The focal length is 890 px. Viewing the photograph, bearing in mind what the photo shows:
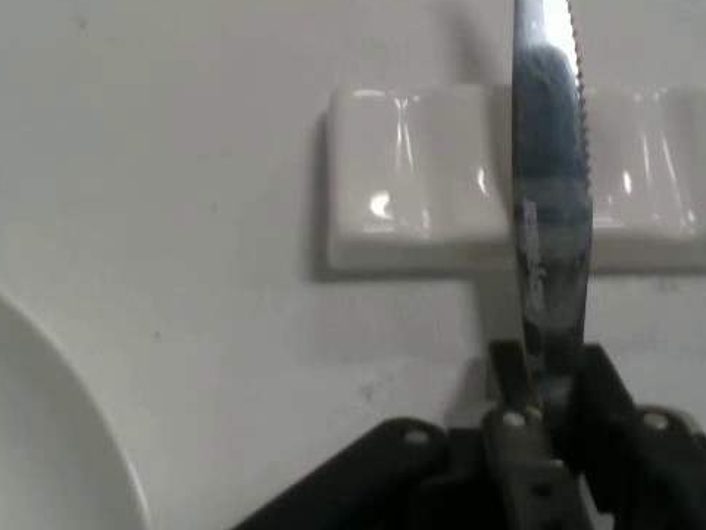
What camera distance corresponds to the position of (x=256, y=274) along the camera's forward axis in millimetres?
215

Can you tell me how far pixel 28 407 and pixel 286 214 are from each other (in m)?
0.072

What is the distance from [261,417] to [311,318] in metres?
0.026

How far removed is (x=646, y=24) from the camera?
234 millimetres

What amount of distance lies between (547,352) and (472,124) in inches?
2.51

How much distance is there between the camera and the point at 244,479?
0.666 feet

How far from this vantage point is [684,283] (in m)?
0.217

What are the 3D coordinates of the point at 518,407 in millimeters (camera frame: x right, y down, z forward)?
(27, 24, 147)

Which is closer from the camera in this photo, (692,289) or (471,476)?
(471,476)

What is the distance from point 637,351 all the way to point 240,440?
0.315ft

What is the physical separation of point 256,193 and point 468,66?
0.064m

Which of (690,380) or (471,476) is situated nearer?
(471,476)

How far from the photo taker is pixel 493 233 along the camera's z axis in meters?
0.200

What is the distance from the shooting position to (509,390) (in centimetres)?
15.6

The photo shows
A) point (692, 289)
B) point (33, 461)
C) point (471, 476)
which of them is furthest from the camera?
point (692, 289)

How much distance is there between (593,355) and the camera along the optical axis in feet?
0.556

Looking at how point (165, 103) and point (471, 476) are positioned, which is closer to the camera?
point (471, 476)

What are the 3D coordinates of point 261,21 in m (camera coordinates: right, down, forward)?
(-0.024, -0.063, 0.232)

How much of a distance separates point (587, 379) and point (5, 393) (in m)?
0.120

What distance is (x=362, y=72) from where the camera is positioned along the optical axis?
0.750ft

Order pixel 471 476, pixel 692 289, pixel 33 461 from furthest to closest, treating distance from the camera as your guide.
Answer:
pixel 692 289 → pixel 33 461 → pixel 471 476

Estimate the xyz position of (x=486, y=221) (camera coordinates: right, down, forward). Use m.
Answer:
(0.030, -0.010, 0.200)

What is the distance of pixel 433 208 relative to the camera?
201 mm
